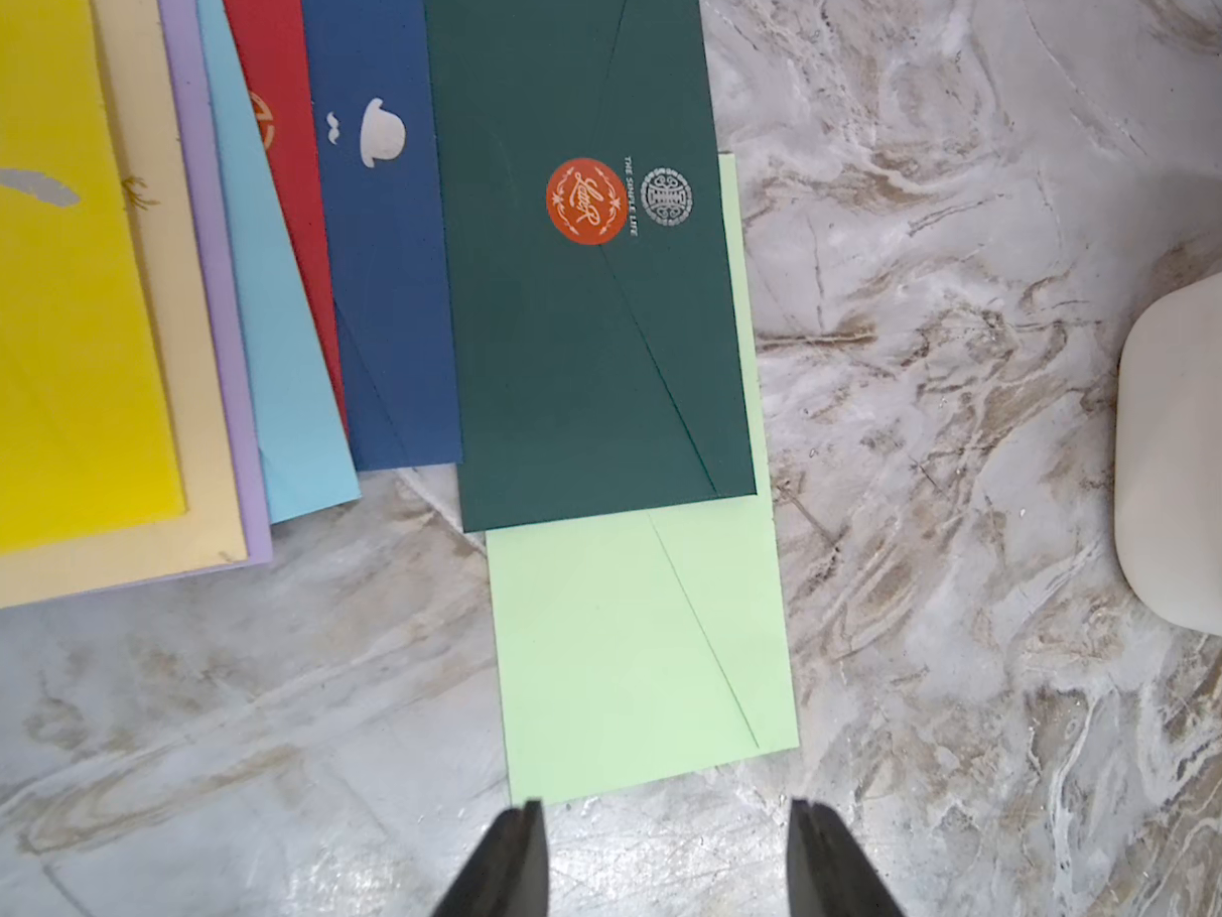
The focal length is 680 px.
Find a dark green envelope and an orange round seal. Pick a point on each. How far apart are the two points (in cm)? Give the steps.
Dark green envelope: pixel (565, 31), depth ≈ 25.5 cm
Orange round seal: pixel (585, 186), depth ≈ 25.4 cm
Gap in the image plane ≈ 5.6 cm
Depth gap = 25.5 - 25.4 = 0.1 cm
Straight-line distance = √(gap in the image plane² + depth gap²) = √(5.6² + 0.1²) = 5.6 cm
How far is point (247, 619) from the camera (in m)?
0.219
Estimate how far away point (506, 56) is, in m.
0.249
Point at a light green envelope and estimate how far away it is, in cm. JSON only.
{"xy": [639, 602], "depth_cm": 25.2}
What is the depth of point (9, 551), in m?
0.194
